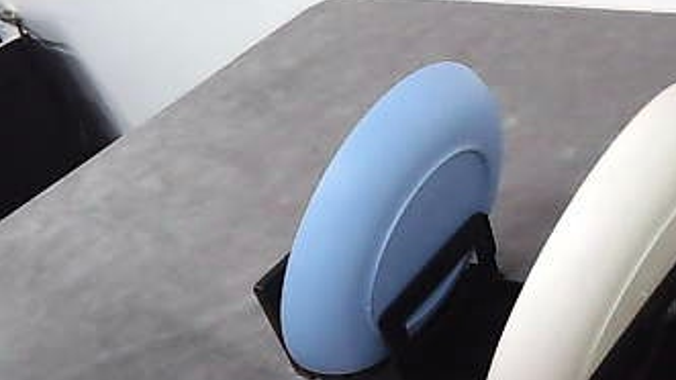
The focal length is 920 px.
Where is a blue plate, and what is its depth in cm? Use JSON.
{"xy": [415, 168], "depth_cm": 48.0}
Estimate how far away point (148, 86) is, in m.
1.63
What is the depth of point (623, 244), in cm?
37.5
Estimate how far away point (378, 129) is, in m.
0.46
